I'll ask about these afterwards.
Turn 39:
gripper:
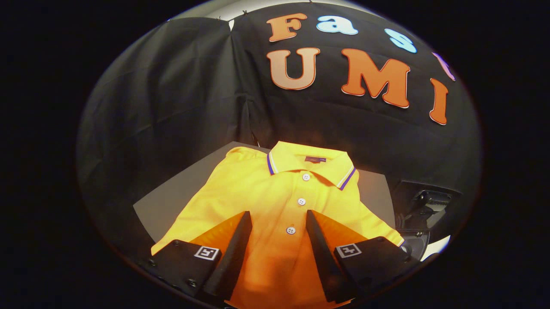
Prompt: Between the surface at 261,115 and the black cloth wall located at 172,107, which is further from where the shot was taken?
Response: surface at 261,115

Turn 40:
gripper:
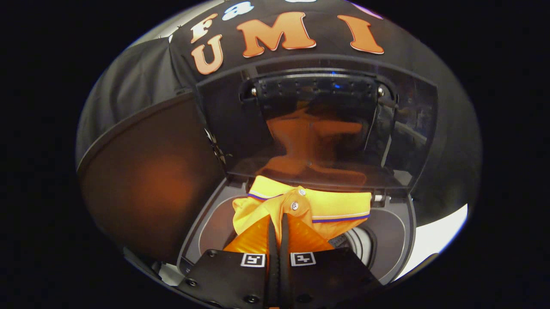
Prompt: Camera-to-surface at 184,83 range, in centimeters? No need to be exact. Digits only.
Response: 74

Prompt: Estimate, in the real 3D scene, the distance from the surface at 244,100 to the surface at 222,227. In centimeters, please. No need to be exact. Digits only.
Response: 31

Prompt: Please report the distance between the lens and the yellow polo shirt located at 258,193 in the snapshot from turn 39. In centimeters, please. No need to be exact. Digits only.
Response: 19

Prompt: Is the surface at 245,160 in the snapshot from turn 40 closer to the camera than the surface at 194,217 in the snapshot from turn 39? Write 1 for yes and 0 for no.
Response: 0

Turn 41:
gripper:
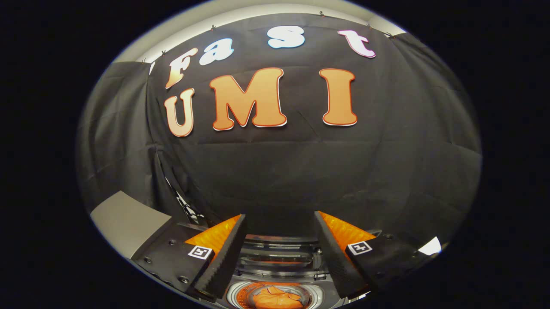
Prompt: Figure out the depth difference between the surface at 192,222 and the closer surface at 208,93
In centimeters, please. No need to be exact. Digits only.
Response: 35

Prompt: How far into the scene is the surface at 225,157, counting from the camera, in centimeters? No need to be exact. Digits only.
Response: 68

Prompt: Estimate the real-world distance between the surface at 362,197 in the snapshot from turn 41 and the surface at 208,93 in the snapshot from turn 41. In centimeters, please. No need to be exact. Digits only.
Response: 105

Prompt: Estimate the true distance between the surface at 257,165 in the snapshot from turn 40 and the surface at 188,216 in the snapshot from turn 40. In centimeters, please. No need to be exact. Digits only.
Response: 20

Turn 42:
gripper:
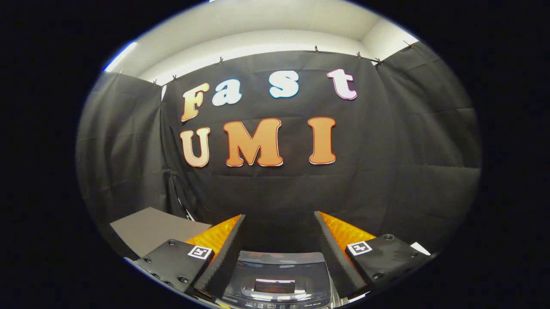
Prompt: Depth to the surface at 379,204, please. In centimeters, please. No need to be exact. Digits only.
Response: 76

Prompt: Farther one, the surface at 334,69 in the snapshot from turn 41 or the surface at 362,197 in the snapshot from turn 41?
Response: surface at 362,197 in the snapshot from turn 41

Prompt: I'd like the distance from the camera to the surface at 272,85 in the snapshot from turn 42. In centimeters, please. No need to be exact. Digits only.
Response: 80

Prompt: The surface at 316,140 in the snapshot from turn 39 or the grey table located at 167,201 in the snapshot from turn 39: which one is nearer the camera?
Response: grey table located at 167,201 in the snapshot from turn 39

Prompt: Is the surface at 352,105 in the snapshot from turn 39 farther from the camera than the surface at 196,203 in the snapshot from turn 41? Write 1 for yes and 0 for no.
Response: 0

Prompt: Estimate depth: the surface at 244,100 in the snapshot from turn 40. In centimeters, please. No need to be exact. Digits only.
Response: 20

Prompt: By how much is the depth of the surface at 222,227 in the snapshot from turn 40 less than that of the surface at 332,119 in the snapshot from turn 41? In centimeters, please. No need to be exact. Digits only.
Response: 29

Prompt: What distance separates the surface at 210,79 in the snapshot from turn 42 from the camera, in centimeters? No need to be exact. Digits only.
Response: 83

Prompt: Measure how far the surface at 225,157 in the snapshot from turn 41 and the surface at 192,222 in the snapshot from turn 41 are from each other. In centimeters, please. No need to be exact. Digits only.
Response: 88

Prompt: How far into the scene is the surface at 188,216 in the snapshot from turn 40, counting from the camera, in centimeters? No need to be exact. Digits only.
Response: 22

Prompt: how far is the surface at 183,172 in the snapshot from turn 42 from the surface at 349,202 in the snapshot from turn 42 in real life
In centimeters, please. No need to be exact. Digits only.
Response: 128

